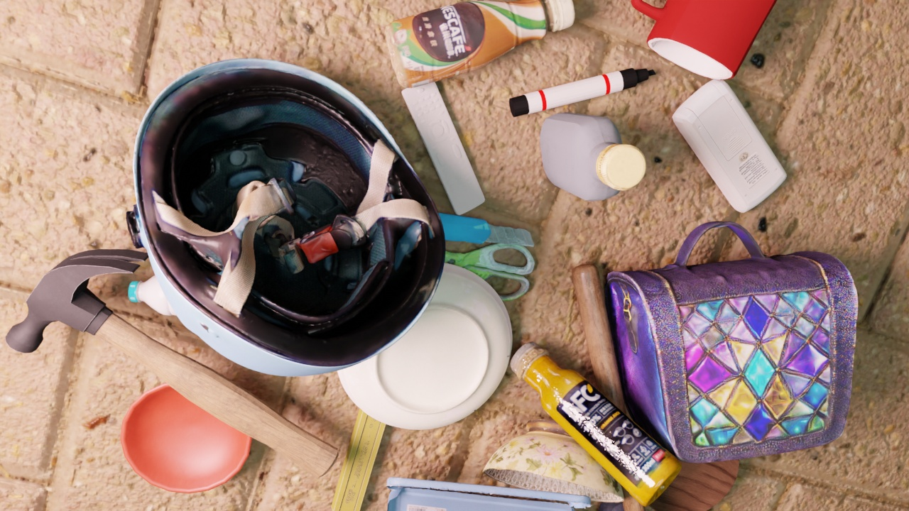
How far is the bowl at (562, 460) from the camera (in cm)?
68.3
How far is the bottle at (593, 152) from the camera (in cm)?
57.1
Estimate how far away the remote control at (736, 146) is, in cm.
65.8
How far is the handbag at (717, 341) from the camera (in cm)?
65.1
